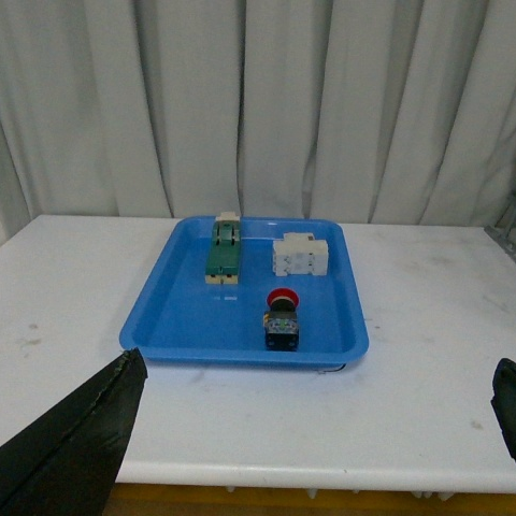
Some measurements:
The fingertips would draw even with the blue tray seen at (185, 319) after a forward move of 34.0 cm.
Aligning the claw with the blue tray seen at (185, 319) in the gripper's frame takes 11.4 cm to the left and 24.9 cm down.
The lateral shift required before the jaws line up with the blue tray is 11.4 cm to the left.
